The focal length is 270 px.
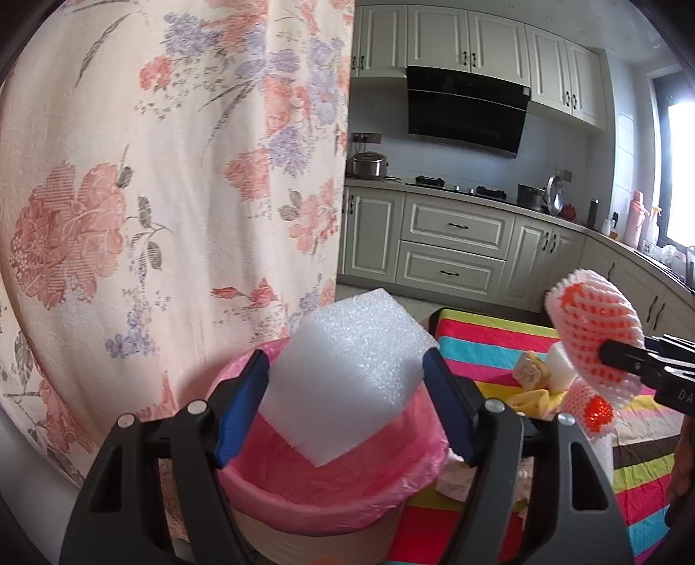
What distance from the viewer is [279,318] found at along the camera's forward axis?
1.271ft

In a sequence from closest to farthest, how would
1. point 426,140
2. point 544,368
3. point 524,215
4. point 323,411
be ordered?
point 323,411 → point 544,368 → point 524,215 → point 426,140

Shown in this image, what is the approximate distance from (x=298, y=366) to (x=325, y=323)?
0.070 feet

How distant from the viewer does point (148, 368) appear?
171 mm

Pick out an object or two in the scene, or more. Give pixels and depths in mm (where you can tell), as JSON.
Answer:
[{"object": "white foam block", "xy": [347, 373], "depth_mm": 94}, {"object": "net", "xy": [593, 330]}, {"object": "floral curtain", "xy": [152, 173], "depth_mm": 184}, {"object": "striped cloth", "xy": [491, 347], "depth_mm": 448}, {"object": "pink bag", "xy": [313, 486], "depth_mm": 232}]

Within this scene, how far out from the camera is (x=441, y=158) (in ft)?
6.281

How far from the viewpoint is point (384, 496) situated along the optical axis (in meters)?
0.154

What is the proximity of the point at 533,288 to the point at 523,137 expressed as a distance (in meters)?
1.236

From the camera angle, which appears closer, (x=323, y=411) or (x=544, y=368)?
(x=323, y=411)

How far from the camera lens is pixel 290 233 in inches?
17.27

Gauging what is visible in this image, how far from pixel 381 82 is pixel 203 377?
7.177 feet

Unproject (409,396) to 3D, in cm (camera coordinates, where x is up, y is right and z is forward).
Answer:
(-4.5, 2.6, 10.1)

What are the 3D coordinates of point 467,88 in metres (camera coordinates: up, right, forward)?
(1.403, 0.868, 1.370)

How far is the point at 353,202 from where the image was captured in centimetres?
177.5

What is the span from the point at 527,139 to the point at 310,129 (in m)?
2.146

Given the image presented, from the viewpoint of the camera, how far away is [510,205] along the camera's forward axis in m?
1.410

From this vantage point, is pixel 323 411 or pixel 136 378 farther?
pixel 136 378

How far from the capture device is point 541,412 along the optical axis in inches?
9.75
